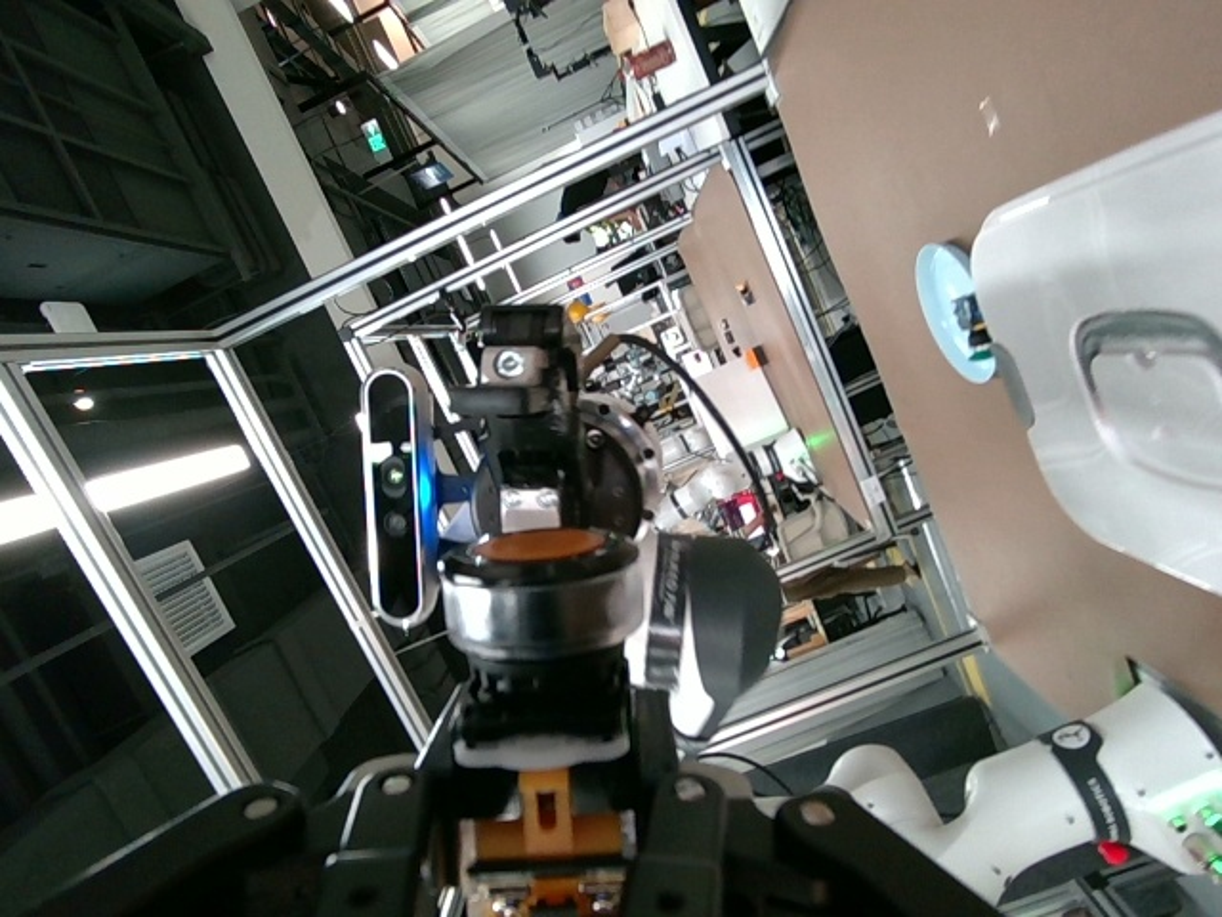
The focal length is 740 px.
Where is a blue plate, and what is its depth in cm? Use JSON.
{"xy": [944, 268], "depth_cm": 89.9}
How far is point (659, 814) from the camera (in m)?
0.11
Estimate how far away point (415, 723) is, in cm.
155.8
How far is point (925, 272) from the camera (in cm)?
95.5
